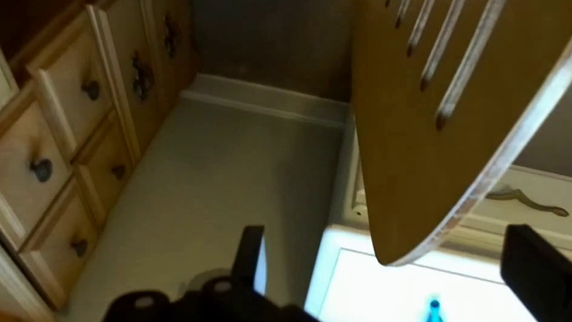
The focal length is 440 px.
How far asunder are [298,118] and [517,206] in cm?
70.8

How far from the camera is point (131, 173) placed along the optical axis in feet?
3.192

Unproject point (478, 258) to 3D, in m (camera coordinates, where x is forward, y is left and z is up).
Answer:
(0.477, -0.213, -0.107)

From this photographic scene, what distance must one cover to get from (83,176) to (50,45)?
217 mm

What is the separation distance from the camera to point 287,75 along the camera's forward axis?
47.30 inches

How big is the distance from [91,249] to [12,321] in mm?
170

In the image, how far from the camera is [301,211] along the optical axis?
98.0 cm

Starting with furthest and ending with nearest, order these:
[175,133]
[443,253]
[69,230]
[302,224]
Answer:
[175,133]
[302,224]
[69,230]
[443,253]

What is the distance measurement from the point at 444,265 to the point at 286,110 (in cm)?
77.1

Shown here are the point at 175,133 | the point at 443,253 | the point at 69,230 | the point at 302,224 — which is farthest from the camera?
the point at 175,133

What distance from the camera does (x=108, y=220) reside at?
887mm

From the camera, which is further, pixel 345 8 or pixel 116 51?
pixel 345 8

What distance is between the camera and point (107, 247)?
85.0 centimetres

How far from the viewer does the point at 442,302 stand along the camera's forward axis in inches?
20.99

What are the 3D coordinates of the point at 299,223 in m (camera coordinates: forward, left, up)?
(0.956, -0.029, -0.137)

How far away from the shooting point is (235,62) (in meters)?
1.205

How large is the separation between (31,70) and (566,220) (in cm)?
71.0

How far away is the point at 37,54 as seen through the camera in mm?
609

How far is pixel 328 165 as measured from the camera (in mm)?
1086

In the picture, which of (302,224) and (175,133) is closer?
(302,224)

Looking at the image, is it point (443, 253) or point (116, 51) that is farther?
point (116, 51)

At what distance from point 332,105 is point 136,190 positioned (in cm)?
56.8

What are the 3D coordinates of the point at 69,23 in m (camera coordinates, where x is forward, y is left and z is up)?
(0.666, 0.313, 0.199)
